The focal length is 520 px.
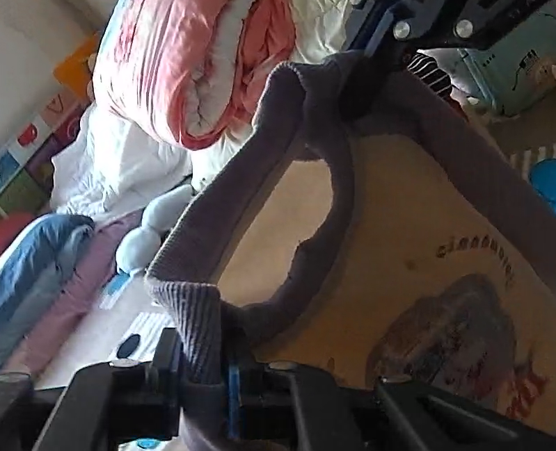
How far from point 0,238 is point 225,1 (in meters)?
1.012

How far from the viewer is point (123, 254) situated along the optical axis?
1.152 meters

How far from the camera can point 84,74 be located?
1.782 meters

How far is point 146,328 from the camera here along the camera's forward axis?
964mm

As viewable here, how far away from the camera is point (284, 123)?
0.189 metres

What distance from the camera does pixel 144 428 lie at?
103 millimetres

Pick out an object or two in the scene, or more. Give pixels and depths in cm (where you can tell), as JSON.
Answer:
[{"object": "beige sweatshirt", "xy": [400, 219]}, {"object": "rolled pink quilt", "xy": [198, 17], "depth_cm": 96.5}, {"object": "grey ribbed fabric", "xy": [191, 323]}]

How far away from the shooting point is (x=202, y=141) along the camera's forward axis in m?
1.037

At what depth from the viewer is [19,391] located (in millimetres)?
85

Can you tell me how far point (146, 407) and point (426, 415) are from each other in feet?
0.186

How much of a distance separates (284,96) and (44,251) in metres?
1.235

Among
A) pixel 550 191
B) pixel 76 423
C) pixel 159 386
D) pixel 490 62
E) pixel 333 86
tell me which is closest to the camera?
pixel 76 423

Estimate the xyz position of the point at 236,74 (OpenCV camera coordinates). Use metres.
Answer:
(-0.078, -0.307, 1.018)

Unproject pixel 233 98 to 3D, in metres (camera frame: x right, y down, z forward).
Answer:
(-0.087, -0.259, 1.032)

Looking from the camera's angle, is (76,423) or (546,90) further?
(546,90)

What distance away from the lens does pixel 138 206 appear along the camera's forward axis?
1.341 m

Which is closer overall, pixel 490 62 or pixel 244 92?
pixel 490 62

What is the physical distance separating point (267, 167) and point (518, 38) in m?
0.643
